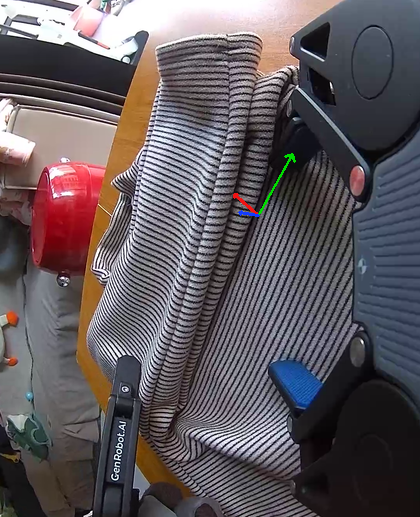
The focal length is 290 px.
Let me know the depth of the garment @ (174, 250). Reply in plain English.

Maybe 0.174 metres.

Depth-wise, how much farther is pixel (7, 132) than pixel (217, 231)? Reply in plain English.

0.443 metres behind.

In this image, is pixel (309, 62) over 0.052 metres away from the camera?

Yes

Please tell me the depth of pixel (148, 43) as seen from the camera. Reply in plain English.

It's 0.280 metres away.

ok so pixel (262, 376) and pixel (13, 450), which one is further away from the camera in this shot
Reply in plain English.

Pixel (13, 450) is further away.

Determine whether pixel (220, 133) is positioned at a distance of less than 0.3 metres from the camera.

Yes

